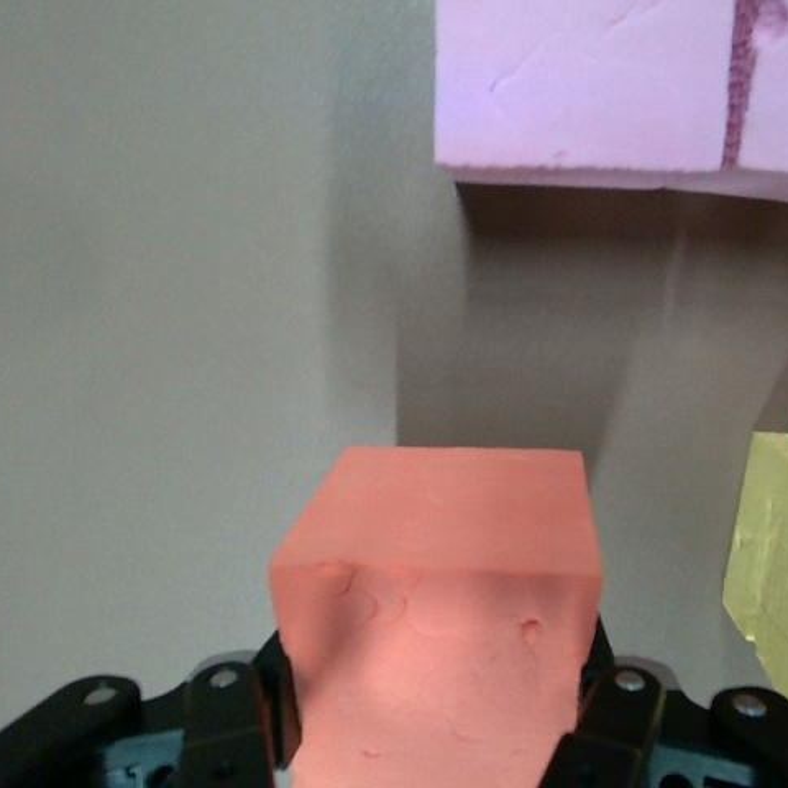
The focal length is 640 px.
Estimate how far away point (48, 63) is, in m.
0.18
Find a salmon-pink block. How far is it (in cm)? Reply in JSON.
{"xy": [437, 575], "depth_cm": 11.8}
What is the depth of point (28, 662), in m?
0.23
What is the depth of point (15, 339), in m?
0.20
